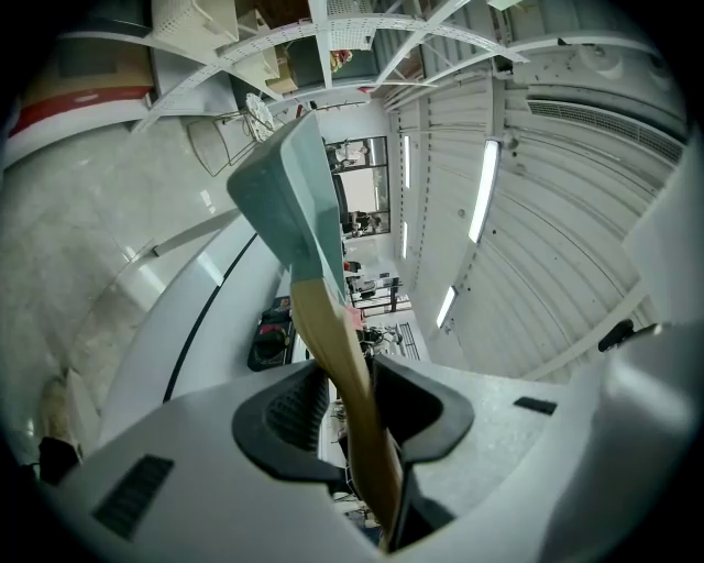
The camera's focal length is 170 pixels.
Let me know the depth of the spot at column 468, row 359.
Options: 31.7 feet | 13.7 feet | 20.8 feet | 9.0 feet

9.0 feet

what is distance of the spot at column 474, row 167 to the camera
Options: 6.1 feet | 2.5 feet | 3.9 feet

6.1 feet

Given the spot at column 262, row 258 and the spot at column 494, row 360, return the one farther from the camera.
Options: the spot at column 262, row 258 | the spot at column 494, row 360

the spot at column 494, row 360

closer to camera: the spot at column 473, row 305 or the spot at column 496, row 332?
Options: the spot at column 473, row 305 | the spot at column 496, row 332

the spot at column 496, row 332

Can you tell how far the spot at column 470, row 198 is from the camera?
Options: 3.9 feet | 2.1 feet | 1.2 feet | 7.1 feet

7.1 feet

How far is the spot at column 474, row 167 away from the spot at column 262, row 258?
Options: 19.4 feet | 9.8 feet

9.8 feet

